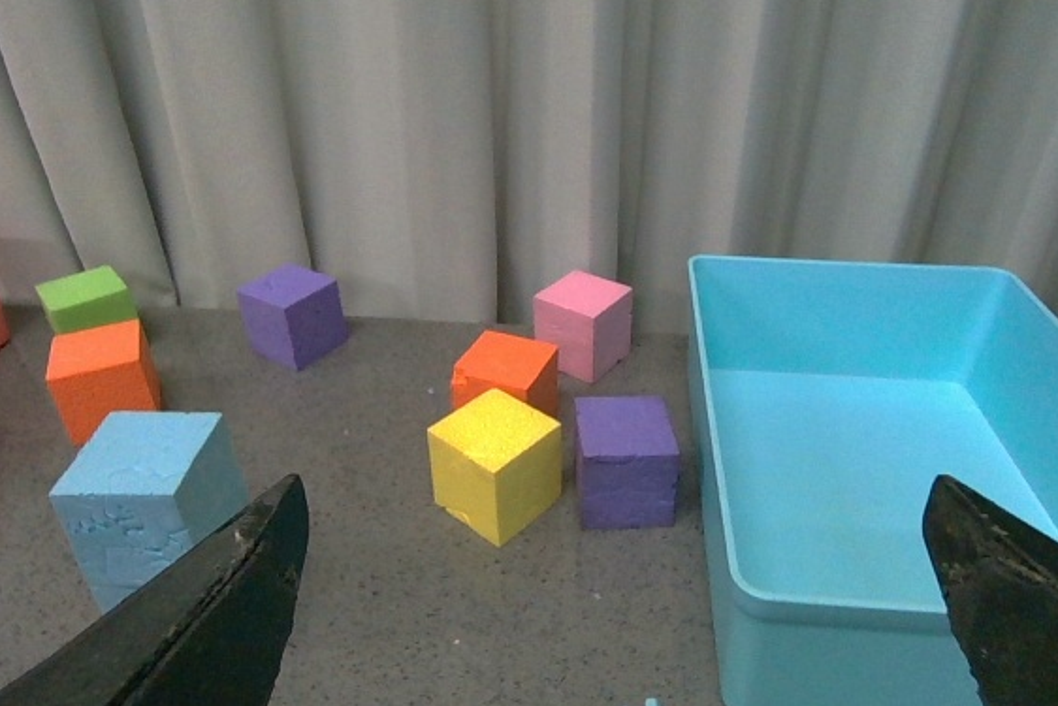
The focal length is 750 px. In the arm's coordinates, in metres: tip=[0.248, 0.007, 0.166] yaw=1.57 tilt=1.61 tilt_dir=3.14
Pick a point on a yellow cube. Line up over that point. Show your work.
Yellow cube: at (494, 450)
Where the gripper would land: below the image
Offset right in the image ≈ -0.040 m
Offset up in the image ≈ 0.277 m
Image right, in the arm's axes = (cos(yaw), sin(yaw)) = (cos(1.57), sin(1.57)) = (0.001, 1.000)
Image up, in the arm's axes = (-sin(yaw), cos(yaw)) = (-1.000, 0.001)
Move = offset right · image right + offset up · image up = -0.040 · (0.001, 1.000) + 0.277 · (-1.000, 0.001) = (-0.277, -0.040) m
Target = tip + move = (0.248, 0.007) + (-0.277, -0.040) = (-0.029, -0.033) m
Length of the move = √((-0.277)² + (-0.040)²) = 0.280 m
Lined up to begin with (within 0.02 m)? 0.280 ≥ 0.02, so no
